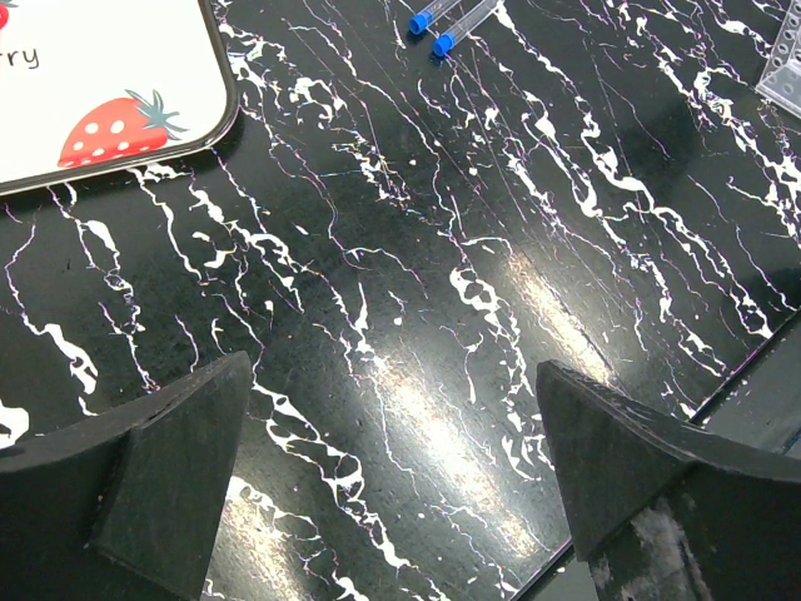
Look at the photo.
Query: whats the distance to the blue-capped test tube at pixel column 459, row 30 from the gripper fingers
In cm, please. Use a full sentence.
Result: Right now, the blue-capped test tube at pixel column 459, row 30 is 36.7 centimetres from the gripper tips.
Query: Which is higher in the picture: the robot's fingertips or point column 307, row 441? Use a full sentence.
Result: In the picture, the robot's fingertips appear higher than point column 307, row 441.
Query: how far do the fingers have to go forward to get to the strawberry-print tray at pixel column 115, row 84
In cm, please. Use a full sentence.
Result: Ignoring sideways offset, the strawberry-print tray at pixel column 115, row 84 is ahead of the fingertips along the gripper's axis by 26.2 centimetres.
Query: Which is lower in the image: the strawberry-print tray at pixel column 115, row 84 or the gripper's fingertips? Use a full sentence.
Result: In the image, the gripper's fingertips appear lower than the strawberry-print tray at pixel column 115, row 84.
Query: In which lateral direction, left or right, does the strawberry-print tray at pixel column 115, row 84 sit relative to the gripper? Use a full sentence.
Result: With respect to the fingers, the strawberry-print tray at pixel column 115, row 84 is located on the left.
